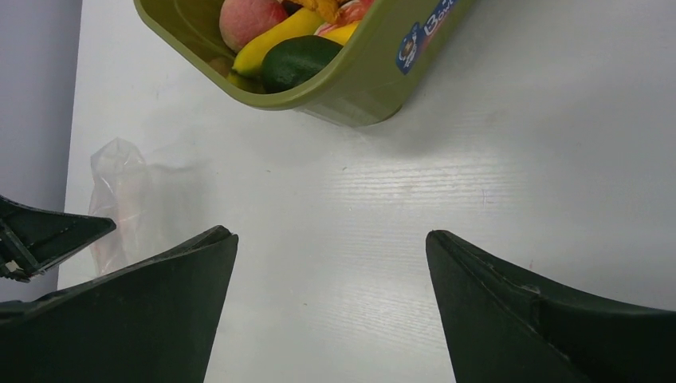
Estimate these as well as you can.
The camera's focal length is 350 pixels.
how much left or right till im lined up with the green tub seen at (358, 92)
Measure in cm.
1.9 centimetres right
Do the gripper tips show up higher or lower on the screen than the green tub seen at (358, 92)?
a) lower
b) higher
a
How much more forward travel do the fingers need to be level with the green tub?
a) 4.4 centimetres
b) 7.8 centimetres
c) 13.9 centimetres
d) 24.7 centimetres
c
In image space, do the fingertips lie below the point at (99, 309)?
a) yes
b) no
b
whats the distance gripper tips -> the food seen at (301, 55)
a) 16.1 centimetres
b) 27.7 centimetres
a
